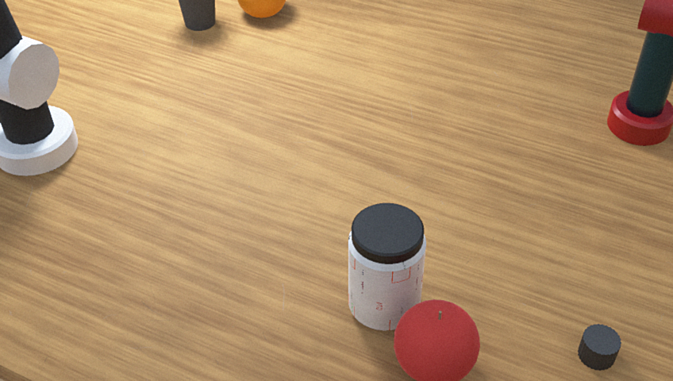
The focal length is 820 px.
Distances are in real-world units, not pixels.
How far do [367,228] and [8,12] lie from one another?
1.508ft

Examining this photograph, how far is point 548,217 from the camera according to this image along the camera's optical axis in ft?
3.072

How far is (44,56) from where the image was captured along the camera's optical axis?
3.043 feet

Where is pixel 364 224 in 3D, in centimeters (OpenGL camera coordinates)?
(2.7, -3.2, -77.1)

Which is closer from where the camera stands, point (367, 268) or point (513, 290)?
point (367, 268)

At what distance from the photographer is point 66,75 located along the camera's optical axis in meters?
1.141

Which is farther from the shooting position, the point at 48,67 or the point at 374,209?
the point at 48,67

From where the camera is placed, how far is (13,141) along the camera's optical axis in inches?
38.75

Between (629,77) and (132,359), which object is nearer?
(132,359)

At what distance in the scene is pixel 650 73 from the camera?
96.4 centimetres

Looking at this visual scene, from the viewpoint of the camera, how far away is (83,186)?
98.1 centimetres

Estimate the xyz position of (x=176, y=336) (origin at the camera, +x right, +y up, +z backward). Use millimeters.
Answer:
(-161, -147, -825)

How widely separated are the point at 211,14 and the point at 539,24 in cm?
48.5

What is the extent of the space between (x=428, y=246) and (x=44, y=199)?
0.453 m

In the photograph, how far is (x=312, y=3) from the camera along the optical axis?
126.5 cm

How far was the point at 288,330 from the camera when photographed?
82.9 centimetres

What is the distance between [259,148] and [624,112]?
455mm
